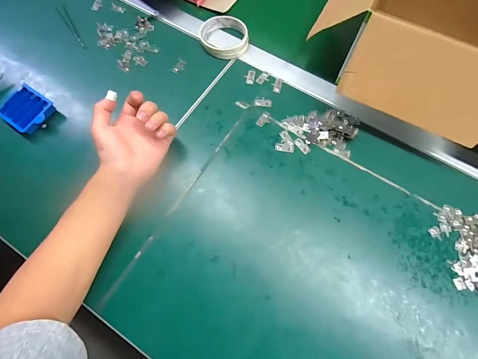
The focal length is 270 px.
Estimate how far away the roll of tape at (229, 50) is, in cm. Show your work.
Edge pixels: (199, 37), (248, 37)
Physical size parallel to the image plane ≈ 9.3 cm
Size in pixels = 248 − 199 = 49 px
Distance = focal length × physical size ÷ size in pixels = 270 × 9.3 ÷ 49 = 51.2 cm
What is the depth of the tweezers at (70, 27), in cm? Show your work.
Edge pixels: (57, 7), (85, 48)
Physical size parallel to the image plane ≈ 9.4 cm
Size in pixels = √((85 − 57)² + (48 − 7)²) = 50 px
Distance = focal length × physical size ÷ size in pixels = 270 × 9.4 ÷ 50 = 50.8 cm
